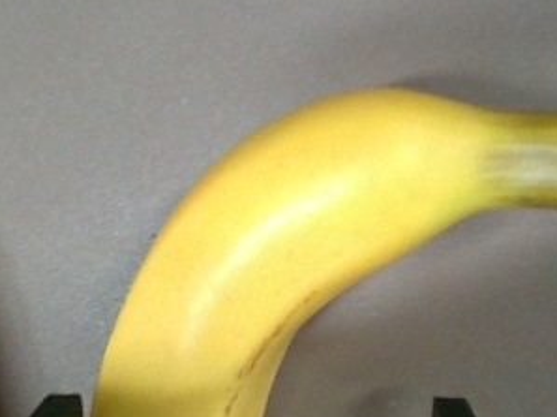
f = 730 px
banana (x, y): (261,299)
